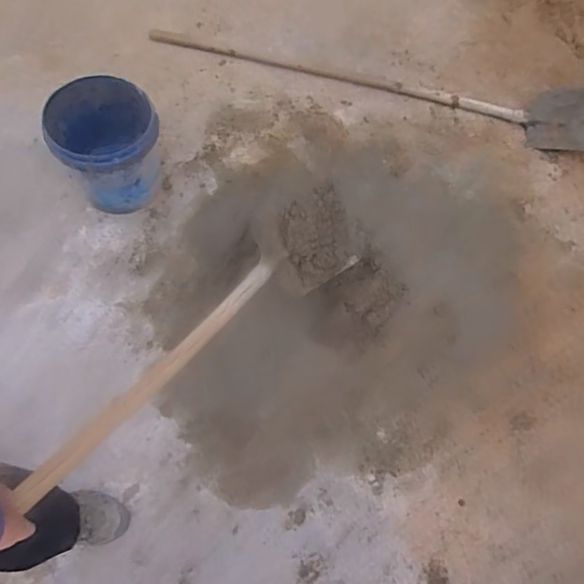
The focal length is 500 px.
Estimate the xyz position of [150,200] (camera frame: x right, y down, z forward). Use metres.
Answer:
(-0.398, -0.255, 1.397)

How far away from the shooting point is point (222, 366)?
1.196 m

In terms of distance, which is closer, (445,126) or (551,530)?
(551,530)

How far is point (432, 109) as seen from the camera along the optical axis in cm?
161.4

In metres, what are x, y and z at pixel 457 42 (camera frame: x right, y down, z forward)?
(0.590, -0.888, 1.773)

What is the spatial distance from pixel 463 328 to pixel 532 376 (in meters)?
0.209

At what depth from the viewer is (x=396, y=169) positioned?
4.974 ft

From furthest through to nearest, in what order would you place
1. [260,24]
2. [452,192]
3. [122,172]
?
[260,24] → [452,192] → [122,172]

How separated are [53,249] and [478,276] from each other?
1155 mm

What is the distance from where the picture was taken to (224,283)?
4.222ft

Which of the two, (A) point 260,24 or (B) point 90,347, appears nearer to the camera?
(B) point 90,347

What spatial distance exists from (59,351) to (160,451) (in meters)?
0.346

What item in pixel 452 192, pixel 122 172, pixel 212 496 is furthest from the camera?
pixel 452 192

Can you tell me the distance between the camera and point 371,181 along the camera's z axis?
1.474m

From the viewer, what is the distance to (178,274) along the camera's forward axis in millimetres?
1296

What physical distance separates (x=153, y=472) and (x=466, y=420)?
0.748 m

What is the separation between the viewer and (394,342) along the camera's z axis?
1.266 meters

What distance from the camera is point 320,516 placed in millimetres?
1102

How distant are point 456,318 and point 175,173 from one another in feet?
2.920

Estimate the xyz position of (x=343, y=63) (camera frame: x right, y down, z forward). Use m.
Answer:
(0.169, -0.754, 1.645)

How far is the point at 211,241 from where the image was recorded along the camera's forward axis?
135.1cm

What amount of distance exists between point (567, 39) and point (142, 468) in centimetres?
197.5

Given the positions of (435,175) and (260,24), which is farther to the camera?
(260,24)
